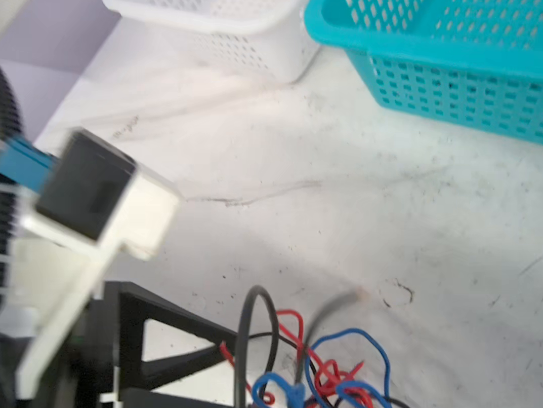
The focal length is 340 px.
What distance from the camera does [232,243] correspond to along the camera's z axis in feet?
1.036

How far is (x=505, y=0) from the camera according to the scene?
1.071 ft

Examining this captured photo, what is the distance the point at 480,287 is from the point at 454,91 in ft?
0.407

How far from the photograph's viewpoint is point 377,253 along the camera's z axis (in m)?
0.273

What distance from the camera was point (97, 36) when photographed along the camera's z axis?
1.899 ft

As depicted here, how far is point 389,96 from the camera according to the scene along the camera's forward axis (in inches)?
11.58

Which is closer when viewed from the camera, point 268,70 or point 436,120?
point 436,120

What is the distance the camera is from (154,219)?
12.7 cm

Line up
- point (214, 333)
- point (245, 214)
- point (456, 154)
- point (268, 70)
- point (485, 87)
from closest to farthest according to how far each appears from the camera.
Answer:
point (214, 333) → point (485, 87) → point (456, 154) → point (245, 214) → point (268, 70)

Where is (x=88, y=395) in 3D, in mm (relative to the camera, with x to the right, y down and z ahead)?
(-75, 73, 127)

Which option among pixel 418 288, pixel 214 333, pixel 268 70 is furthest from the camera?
pixel 268 70

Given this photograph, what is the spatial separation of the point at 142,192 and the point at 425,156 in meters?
0.244

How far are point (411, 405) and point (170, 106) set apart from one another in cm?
38.2

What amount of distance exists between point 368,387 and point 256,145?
0.229 m

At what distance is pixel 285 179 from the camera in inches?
12.91

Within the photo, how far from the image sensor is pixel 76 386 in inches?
4.76

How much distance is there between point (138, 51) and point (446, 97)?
0.427 metres

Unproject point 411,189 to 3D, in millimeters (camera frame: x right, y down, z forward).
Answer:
(109, -10, 286)

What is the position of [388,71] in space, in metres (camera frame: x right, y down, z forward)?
(0.082, -0.087, 0.262)

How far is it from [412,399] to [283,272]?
4.82 inches

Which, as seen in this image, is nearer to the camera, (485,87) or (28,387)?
(28,387)

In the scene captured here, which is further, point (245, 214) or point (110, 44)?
point (110, 44)

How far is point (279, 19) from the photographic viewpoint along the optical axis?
10.56 inches
